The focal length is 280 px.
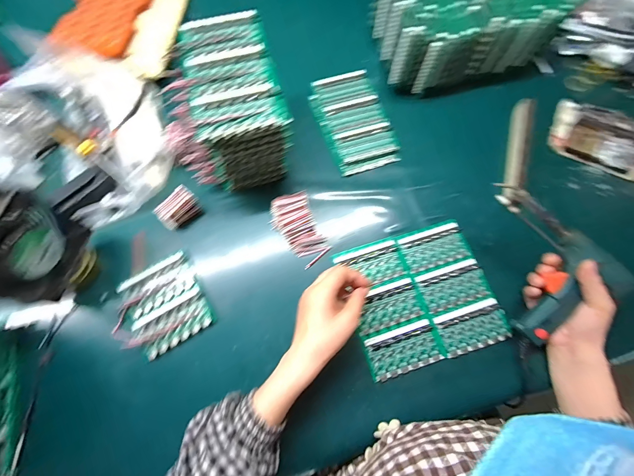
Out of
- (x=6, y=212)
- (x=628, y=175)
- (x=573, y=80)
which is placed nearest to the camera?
(x=6, y=212)

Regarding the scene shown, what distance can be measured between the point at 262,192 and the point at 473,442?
0.430m

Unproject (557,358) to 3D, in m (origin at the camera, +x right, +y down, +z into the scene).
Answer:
(0.315, 0.158, 0.366)

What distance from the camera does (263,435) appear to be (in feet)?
0.964

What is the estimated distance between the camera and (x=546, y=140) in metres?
0.502

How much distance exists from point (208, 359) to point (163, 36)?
1.999ft

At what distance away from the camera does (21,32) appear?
61.1 cm

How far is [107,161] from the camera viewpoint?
1.524 ft

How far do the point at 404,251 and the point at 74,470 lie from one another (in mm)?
584

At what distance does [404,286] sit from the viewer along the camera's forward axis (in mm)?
421

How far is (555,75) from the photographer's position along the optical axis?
0.536 m

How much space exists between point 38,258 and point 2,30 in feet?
1.969

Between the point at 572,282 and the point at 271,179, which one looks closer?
the point at 572,282

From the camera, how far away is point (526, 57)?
1.739 feet

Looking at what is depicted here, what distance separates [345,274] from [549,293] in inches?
10.64

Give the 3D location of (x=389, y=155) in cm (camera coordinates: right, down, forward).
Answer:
(12.7, -14.4, 49.0)

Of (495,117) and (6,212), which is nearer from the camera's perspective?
(6,212)

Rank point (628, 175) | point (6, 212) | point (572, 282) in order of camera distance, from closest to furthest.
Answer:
point (6, 212) → point (572, 282) → point (628, 175)

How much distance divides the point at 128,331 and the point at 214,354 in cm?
12.3

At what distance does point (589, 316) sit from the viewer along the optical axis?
0.343m

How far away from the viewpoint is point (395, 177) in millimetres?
489

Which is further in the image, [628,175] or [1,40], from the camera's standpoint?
[1,40]

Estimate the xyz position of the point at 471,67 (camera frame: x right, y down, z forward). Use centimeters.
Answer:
(28.9, -31.9, 52.4)
